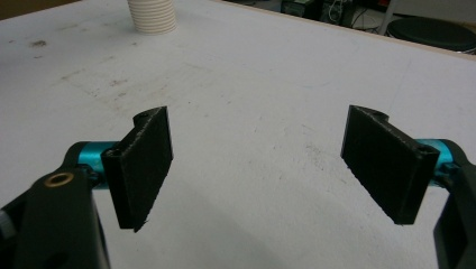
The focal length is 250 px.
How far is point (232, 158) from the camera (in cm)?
21.2
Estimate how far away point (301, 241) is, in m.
0.160
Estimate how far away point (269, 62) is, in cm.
33.7
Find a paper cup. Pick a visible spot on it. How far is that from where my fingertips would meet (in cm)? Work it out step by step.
Where the fingertips would meet: at (256, 148), depth ~ 11.2 cm
Paper cup: at (153, 12), depth ~ 39.1 cm
Ahead = object depth - fingertip depth = 39.1 - 11.2 = 27.9 cm
Right of the fingertips ~ -14.5 cm
Down from the fingertips ~ -20.3 cm
Distance = sqrt(ahead**2 + right**2 + down**2) = sqrt(27.9**2 + (-14.5)**2 + (-20.3)**2) = 37.4 cm
